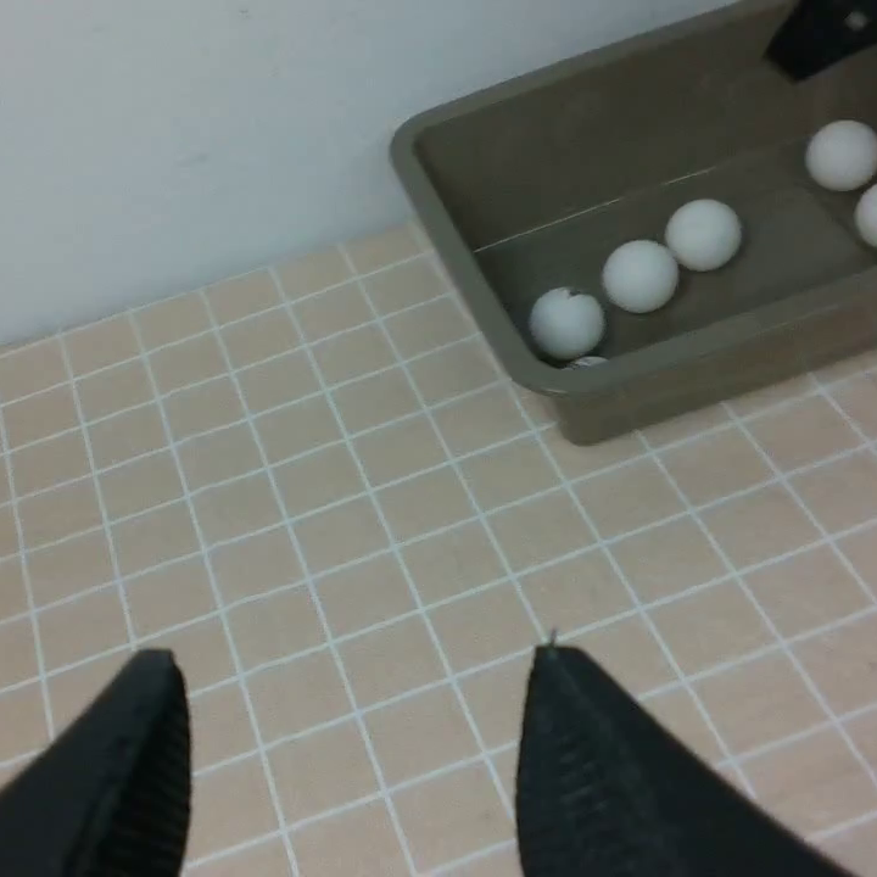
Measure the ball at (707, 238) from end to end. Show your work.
True size ≈ 3.9 cm
Opposite edges: (684, 205), (725, 263)
Size in the image = √((725 − 684)² + (263 − 205)²) = 71 px
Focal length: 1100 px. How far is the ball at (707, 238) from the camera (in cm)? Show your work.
Distance = focal length × true size ÷ size in the image = 1100 × 3.9 ÷ 71 = 60.4 cm
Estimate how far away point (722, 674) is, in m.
0.48
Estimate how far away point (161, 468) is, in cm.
61.3
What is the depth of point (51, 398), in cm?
66.2
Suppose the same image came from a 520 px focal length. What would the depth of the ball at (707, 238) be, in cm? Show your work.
Distance = focal length × true size ÷ size in the image = 520 × 3.9 ÷ 71 = 28.6 cm
